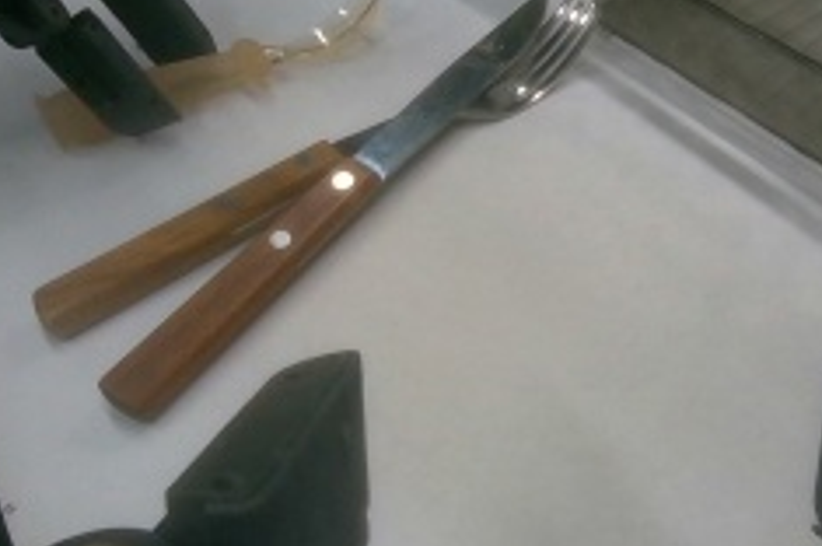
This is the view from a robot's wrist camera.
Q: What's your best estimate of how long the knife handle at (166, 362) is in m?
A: 0.095 metres
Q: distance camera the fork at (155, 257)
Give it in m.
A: 0.219 metres
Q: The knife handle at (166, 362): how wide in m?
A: 0.016 metres
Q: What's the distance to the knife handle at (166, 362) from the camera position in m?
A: 0.197 metres
